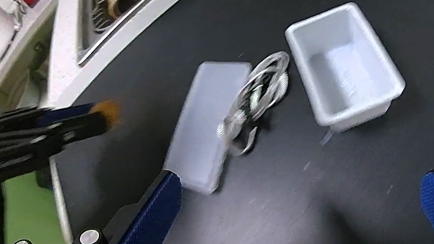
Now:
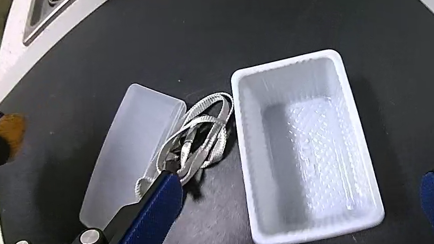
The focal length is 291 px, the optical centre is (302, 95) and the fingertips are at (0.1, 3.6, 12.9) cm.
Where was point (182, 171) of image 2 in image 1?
[253, 111]
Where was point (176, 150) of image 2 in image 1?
[247, 98]
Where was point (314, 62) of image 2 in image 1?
[341, 13]
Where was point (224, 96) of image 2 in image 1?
[279, 53]
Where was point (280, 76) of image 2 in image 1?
[320, 26]
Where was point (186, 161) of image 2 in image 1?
[256, 104]
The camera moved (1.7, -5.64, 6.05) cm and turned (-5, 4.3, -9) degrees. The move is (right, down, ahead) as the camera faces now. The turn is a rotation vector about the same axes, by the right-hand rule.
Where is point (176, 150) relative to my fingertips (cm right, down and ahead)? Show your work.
In image 1: (247, 98)
Lens distortion: large, but it has little effect on this depth
Corrected for the turn = (247, 98) rotated by (5, -4.3, 9) degrees = (226, 62)
Parallax in y = 62 − 150 = -88 px
Pixels from centre = 62 − 95 = -33 px
Depth = (focal length × move down − pixels from centre × move ahead) ÷ parallax = (291 × (-5.64) − (-33) × 6.05) ÷ (-88) = (-1641.24 − (-199.65)) ÷ (-88) = -1441.59 ÷ (-88) = 16.4 cm
Right of the camera ≈ -7.7 cm
Down from the camera ≈ 3.4 cm
Offset = (right, down, depth) − fingertips = (-7.7, 3.4, 16.4) − (0.1, 3.6, 12.9) = (-7.8, -0.2, 3.5) cm
Between the fingers? no
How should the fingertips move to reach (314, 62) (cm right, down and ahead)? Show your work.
In image 1: (341, 13)
Lens distortion: small
Corrected for the turn = (341, 13) rotated by (5, -4.3, 9) degrees = (334, -9)
Parallax in y = -9 − 62 = -71 px
Pixels from centre = -9 − 95 = -104 px
Depth = (focal length × move down − pixels from centre × move ahead) ÷ parallax = (291 × (-5.64) − (-104) × 6.05) ÷ (-71) = (-1641.24 − (-629.2)) ÷ (-71) = -1012.04 ÷ (-71) = 14.3 cm
Right of the camera = (x − centre x) × depth ÷ focal length = (314 − 302) × 14.3 ÷ 291 = 0.6 cm
Down from the camera = (y − centre y) × depth ÷ focal length = (62 − 95) × 14.3 ÷ 291 = -1.6 cm
Offset = (right, down, depth) − fingertips = (0.6, -1.6, 14.3) − (0.1, 3.6, 12.9) = (0.5, -5.2, 1.4) cm
Between the fingers? no
